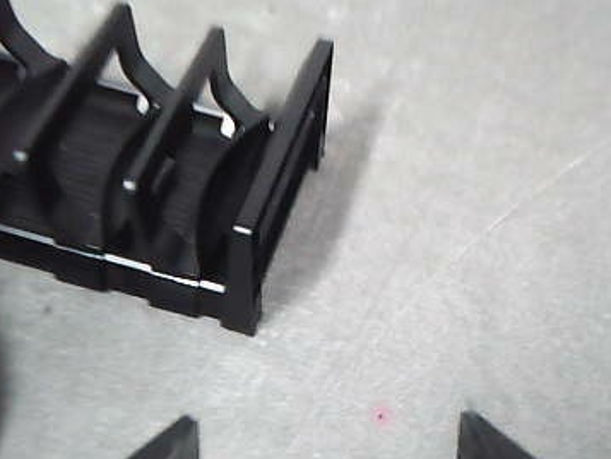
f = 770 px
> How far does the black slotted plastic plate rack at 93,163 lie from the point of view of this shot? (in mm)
402 mm
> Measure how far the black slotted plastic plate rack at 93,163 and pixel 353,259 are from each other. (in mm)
143 mm
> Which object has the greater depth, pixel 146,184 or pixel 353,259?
pixel 353,259
